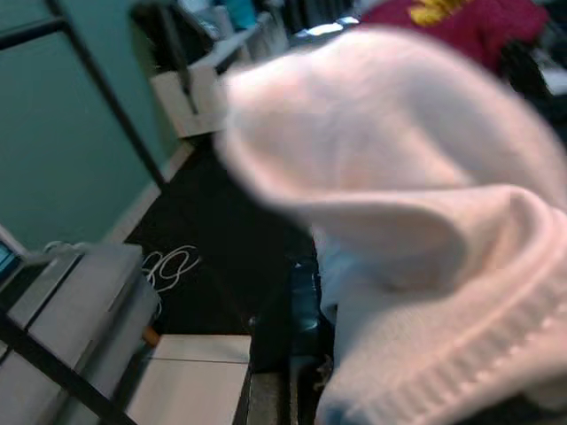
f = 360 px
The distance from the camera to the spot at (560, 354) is 6.7cm.
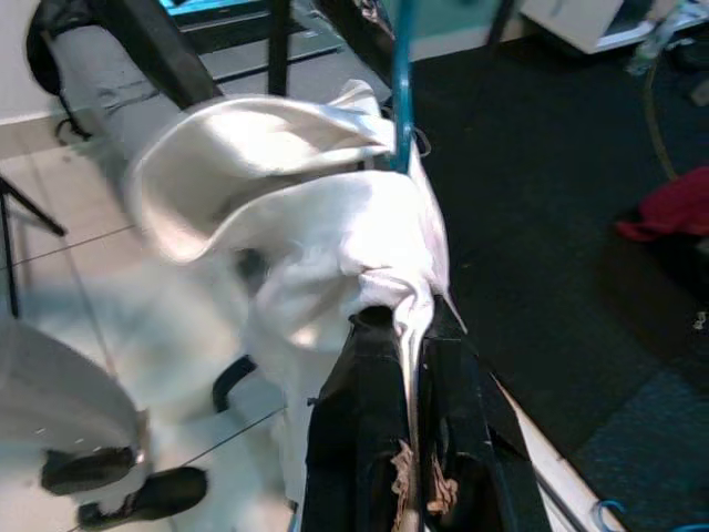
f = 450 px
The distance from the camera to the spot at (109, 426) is 42.0cm.
